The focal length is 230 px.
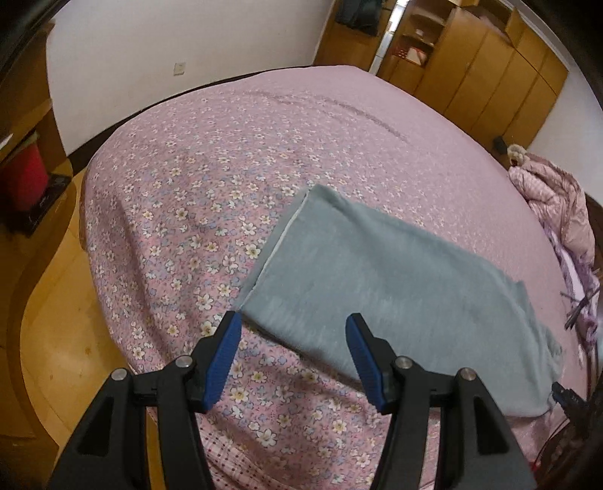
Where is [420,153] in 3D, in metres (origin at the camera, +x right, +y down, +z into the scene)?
(0.251, -0.206, 0.378)

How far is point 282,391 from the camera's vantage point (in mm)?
136

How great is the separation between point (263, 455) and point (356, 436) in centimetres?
6.6

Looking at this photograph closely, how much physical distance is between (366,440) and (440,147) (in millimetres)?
633

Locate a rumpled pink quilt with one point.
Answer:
(554, 204)

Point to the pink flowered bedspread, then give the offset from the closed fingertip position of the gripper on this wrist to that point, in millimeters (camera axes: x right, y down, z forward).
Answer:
(211, 189), offset (-73, -97, 64)

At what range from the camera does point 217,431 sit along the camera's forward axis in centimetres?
12.2

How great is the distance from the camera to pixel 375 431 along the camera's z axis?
0.425 feet

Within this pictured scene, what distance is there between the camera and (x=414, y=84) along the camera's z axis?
1993 millimetres

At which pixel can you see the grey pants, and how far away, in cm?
(396,287), 18.7 cm

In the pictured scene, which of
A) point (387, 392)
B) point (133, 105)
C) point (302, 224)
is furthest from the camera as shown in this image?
point (133, 105)

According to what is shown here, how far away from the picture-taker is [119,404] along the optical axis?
4.7cm

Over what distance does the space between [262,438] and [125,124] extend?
0.39 meters

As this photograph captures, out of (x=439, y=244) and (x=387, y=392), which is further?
(x=439, y=244)

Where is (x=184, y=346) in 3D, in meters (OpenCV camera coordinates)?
(-0.075, 0.061, 0.140)

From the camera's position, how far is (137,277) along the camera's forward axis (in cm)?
16.7

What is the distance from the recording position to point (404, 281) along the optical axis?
0.626ft

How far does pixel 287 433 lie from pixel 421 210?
0.28m

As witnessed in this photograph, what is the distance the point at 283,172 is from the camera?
0.23 metres

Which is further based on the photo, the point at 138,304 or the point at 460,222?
the point at 460,222
